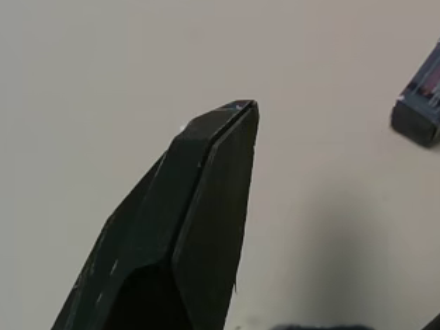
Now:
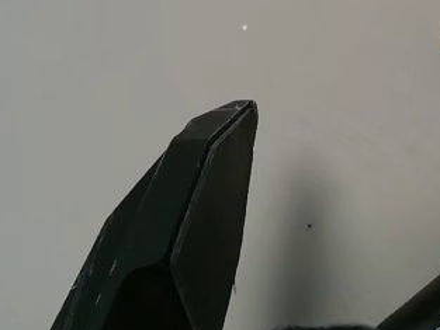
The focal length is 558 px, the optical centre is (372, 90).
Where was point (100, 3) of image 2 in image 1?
[66, 105]
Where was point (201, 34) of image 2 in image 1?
[158, 130]
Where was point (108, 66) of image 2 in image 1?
[71, 165]
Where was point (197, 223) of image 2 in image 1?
on the gripper
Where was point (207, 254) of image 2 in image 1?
on the gripper
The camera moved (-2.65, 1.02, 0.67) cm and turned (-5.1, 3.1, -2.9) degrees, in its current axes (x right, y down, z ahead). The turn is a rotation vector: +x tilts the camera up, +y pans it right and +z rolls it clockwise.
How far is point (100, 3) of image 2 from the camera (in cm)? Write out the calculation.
Same point in image 1: (66, 105)
Lens distortion: small
With the camera's turn undone = (66, 105) rotated by (5.1, -3.1, 2.9) degrees = (25, 38)
Disparity in x = 25 − 100 = -75 px
Pixels from centre = 25 − 372 = -347 px
Depth = (focal length × move right − pixels from centre × move ahead) ÷ disparity = (558 × (-2.65) − (-347) × 0.67) ÷ (-75) = (-1478.7 − (-232.49)) ÷ (-75) = -1246.21 ÷ (-75) = 16.6 cm
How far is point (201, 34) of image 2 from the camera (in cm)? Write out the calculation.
Same point in image 1: (158, 130)
Lens distortion: small
With the camera's turn undone = (158, 130) rotated by (5.1, -3.1, 2.9) degrees = (122, 69)
Disparity in x = 122 − 201 = -79 px
Pixels from centre = 122 − 372 = -250 px
Depth = (focal length × move right − pixels from centre × move ahead) ÷ disparity = (558 × (-2.65) − (-250) × 0.67) ÷ (-79) = (-1478.7 − (-167.5)) ÷ (-79) = -1311.2 ÷ (-79) = 16.6 cm
